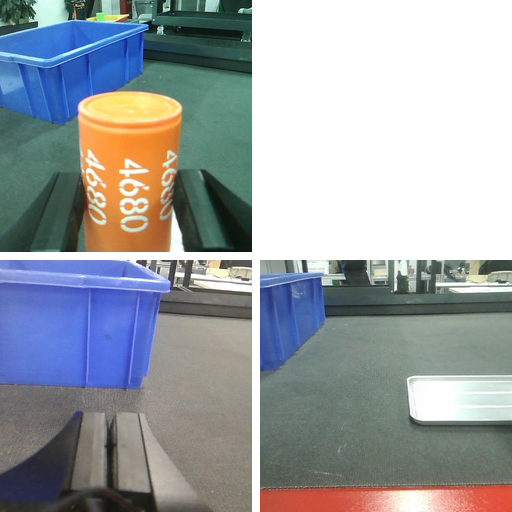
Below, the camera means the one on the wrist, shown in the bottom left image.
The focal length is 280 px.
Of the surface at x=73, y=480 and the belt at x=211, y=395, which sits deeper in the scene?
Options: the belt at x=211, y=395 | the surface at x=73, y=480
the belt at x=211, y=395
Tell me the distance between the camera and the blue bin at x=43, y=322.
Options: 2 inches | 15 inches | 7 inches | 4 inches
15 inches
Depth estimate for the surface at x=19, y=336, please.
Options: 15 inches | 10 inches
15 inches
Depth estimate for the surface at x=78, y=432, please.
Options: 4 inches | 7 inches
4 inches
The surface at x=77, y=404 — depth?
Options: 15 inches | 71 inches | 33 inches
15 inches
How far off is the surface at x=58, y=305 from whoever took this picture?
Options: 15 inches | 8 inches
15 inches
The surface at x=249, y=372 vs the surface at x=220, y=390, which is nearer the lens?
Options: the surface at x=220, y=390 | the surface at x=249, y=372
the surface at x=220, y=390
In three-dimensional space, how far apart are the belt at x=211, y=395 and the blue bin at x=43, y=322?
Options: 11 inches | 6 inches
11 inches
